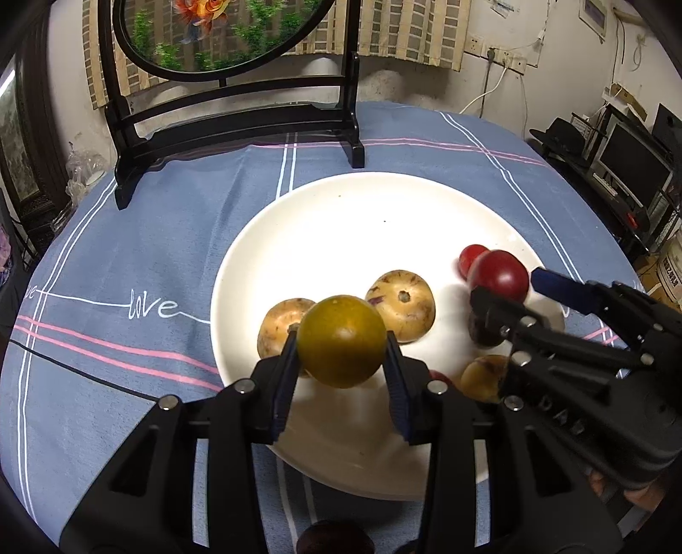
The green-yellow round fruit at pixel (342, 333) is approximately 3.6 cm in width.
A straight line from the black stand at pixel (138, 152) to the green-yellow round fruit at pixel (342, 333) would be 41.3 cm long.
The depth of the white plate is 22.4 cm.
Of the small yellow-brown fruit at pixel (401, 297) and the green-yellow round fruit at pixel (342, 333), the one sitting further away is the small yellow-brown fruit.
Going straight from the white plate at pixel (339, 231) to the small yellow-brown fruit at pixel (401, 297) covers 9.4 cm.
